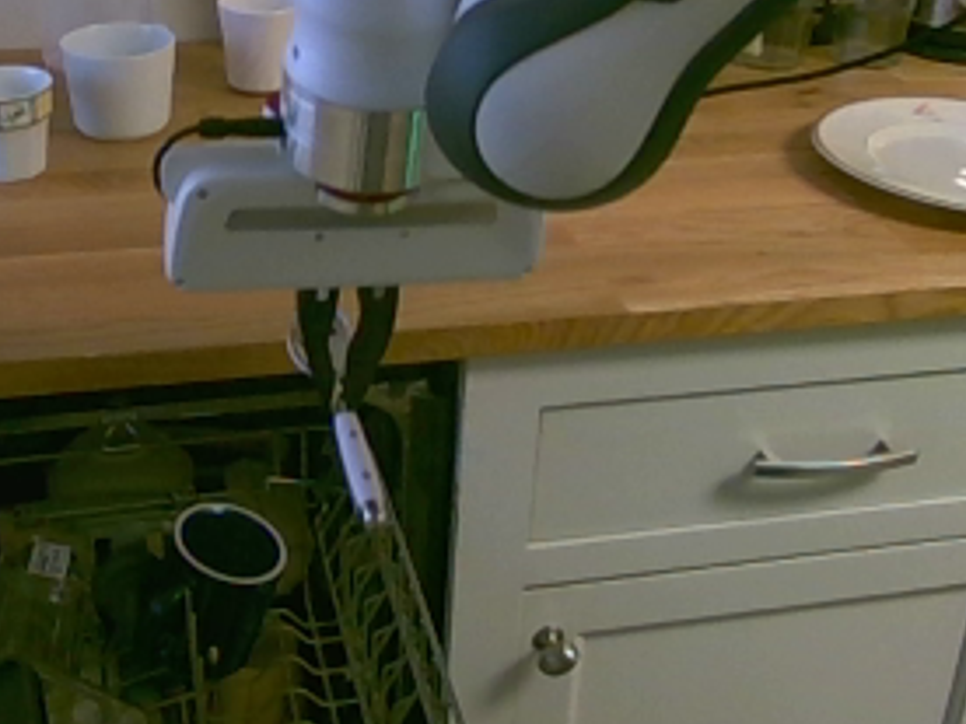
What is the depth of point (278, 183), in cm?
70.3
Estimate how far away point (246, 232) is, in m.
0.718
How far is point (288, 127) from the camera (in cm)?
68.9
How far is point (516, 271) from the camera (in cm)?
75.4
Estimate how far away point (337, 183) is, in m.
0.682
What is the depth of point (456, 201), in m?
0.726
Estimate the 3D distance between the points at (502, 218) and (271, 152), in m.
0.127
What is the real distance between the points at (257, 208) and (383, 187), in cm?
7.1
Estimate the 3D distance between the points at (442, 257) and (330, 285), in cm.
6.2
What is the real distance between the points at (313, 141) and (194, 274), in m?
0.105
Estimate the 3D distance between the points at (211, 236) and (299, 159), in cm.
6.5
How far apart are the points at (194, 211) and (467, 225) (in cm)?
14.3
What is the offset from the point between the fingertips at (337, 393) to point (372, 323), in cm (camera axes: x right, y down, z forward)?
1.8, -4.4, -4.2
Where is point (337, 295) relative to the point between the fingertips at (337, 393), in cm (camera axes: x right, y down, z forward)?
-0.2, -6.1, -5.7
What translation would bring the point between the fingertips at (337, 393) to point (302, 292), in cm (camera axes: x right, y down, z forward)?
-2.1, -6.3, -6.0
